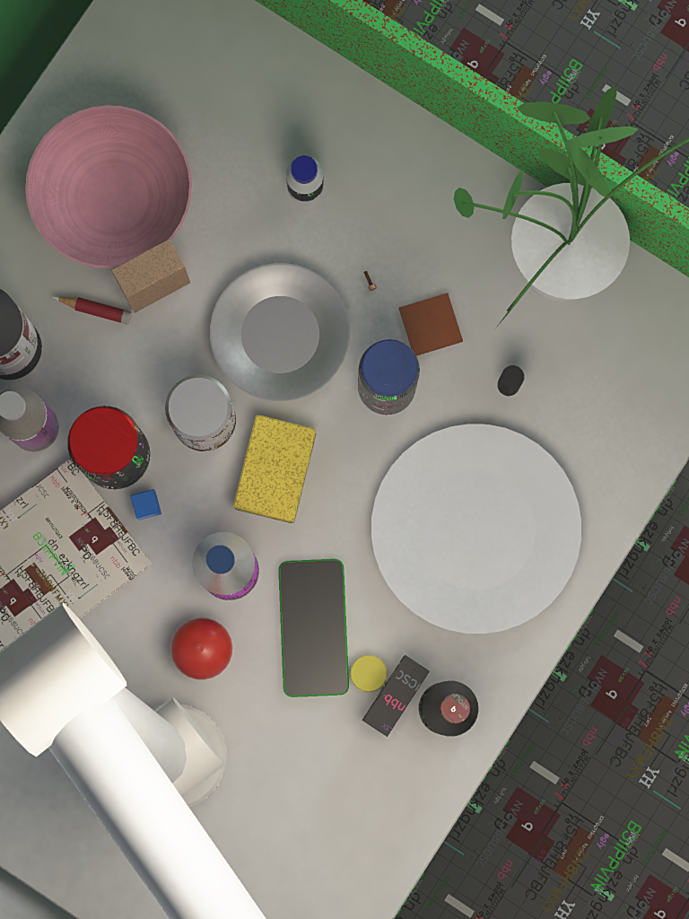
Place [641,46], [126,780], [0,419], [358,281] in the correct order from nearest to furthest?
[126,780] < [0,419] < [358,281] < [641,46]

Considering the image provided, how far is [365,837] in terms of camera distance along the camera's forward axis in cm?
241.7

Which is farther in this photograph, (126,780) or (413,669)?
(413,669)

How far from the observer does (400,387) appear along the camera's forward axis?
233.0 centimetres

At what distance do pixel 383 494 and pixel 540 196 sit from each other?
15.06 inches

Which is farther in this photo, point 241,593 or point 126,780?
point 241,593

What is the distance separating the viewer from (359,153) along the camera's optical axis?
2509mm

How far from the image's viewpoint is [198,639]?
93.64 inches

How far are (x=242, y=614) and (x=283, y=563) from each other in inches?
2.98

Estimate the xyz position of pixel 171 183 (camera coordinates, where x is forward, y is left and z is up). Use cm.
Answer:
(248.2, 20.2, 32.2)

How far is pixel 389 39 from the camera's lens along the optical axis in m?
2.351

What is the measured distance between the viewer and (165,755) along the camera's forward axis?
212.7cm

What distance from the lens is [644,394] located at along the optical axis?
8.125 ft

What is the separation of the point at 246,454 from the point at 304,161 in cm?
34.0

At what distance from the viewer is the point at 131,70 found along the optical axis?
252.0 centimetres

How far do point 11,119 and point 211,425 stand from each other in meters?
0.465

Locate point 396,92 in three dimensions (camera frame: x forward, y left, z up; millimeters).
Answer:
(2518, -61, 434)
